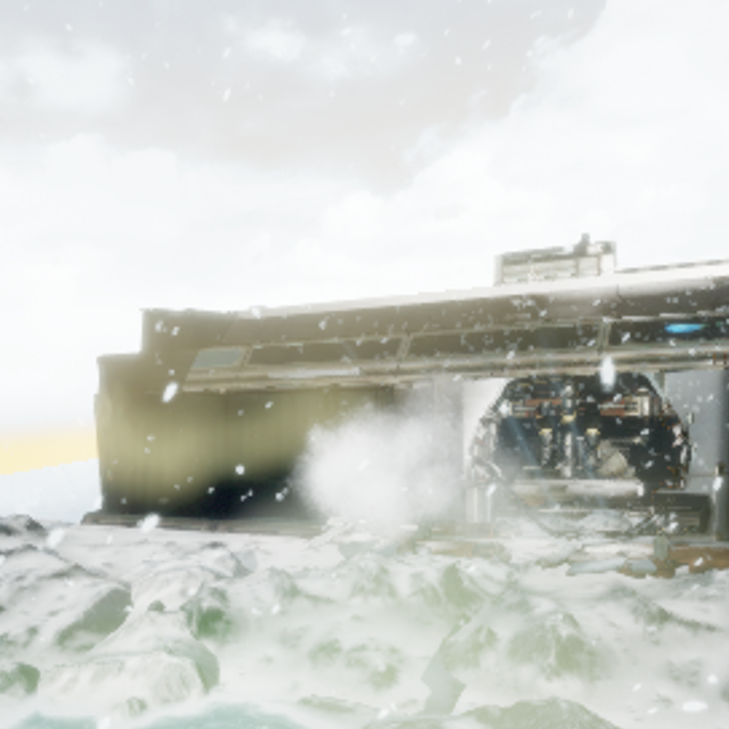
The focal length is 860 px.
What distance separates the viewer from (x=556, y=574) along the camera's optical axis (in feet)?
45.1

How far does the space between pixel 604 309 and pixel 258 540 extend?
7823 millimetres

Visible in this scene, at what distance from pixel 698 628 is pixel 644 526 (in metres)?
4.62

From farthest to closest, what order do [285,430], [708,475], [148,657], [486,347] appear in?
[486,347] → [285,430] → [708,475] → [148,657]

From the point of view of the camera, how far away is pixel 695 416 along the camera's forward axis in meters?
14.3

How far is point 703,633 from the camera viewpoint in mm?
10937

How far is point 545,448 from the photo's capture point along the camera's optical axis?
22356 millimetres

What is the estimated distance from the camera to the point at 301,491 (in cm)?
1727

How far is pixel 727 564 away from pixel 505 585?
9.97 ft

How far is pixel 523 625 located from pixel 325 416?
689cm

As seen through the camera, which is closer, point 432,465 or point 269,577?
point 269,577

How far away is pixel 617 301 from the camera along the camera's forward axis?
1754 centimetres

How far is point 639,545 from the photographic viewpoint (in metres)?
14.1

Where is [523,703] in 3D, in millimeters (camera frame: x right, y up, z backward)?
(1743, -3814, -9479)

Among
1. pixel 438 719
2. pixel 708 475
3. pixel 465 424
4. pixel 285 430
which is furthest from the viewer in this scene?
pixel 285 430

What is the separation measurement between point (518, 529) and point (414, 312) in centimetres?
583

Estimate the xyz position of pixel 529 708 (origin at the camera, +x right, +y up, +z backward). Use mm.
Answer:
(1780, -3826, -9363)

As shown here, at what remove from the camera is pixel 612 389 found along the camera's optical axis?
2330 cm

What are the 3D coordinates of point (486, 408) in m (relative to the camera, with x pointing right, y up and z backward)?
(1.99, -0.88, -15.34)

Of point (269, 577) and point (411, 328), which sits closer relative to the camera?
point (269, 577)

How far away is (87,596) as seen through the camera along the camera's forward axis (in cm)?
1267

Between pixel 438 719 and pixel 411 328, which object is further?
pixel 411 328

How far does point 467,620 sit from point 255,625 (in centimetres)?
301
